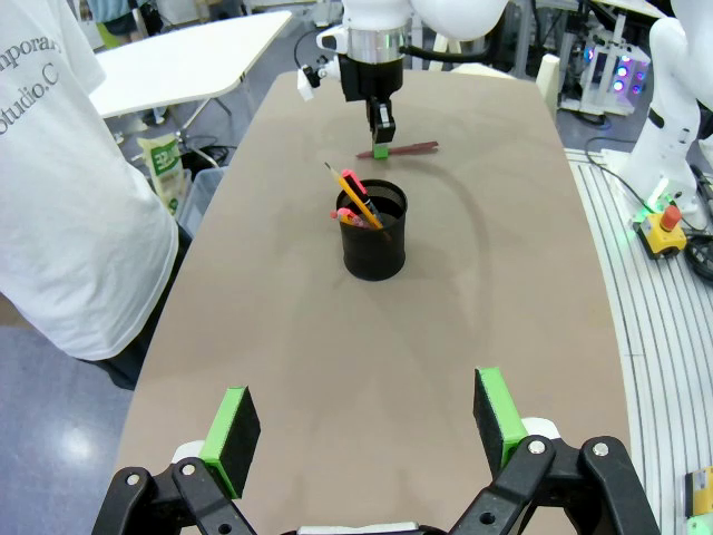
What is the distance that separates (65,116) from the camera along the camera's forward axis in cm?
43.2

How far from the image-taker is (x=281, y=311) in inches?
19.77

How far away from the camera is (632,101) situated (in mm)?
2383

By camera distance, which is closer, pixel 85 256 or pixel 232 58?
pixel 85 256

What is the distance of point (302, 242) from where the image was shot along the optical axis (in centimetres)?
56.5

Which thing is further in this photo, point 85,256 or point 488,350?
point 85,256

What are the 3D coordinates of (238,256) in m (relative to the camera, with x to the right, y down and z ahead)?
(-0.168, -0.026, 0.558)

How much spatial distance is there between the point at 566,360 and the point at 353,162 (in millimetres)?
448

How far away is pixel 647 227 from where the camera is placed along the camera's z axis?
0.65 meters

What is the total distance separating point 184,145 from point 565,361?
2296 mm

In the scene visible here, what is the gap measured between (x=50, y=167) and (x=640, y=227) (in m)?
1.02

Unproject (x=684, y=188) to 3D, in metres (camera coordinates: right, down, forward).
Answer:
(0.720, -0.189, 0.667)

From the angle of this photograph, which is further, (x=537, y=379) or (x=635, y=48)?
(x=635, y=48)

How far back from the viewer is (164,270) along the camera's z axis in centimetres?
68.6

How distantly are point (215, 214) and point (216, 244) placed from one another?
64 mm

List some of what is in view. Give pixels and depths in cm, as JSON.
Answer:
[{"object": "pen holder", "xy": [373, 233], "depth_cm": 44.3}, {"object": "maroon pen", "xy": [409, 148], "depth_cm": 65.5}]

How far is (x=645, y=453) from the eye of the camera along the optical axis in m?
0.46

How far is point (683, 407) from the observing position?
49.2 centimetres
